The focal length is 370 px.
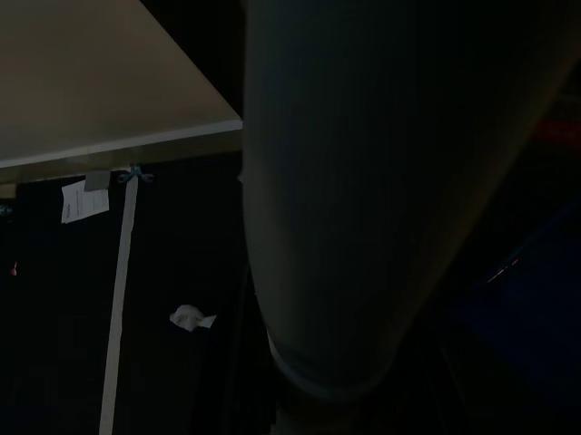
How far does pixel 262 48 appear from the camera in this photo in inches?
1.74

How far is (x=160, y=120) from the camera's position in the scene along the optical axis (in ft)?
2.260

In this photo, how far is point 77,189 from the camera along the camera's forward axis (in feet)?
2.916

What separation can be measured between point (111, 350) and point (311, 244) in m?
0.853

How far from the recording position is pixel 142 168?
842mm

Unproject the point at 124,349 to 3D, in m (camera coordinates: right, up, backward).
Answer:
(-0.344, -0.279, -0.753)

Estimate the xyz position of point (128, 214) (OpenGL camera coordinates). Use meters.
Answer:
(-0.369, -0.001, -0.827)

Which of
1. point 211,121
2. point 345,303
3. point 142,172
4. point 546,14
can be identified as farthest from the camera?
point 142,172

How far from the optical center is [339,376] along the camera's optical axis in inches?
2.56

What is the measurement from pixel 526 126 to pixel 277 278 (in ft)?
0.135

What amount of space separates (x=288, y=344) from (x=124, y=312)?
81.3 cm

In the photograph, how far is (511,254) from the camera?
55.8 cm

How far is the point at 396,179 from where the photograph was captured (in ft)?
0.147

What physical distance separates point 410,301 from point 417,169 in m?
0.025

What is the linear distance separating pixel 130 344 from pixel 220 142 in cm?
45.3

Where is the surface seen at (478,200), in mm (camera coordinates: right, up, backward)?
(26, 2, -51)

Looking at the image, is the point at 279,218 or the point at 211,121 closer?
the point at 279,218

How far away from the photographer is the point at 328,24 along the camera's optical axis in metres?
0.039

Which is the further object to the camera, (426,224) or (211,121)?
(211,121)

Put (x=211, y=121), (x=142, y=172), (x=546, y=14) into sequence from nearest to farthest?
(x=546, y=14) → (x=211, y=121) → (x=142, y=172)

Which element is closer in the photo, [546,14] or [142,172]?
[546,14]

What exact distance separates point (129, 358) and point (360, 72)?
84.2 centimetres

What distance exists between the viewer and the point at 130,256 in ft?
2.627
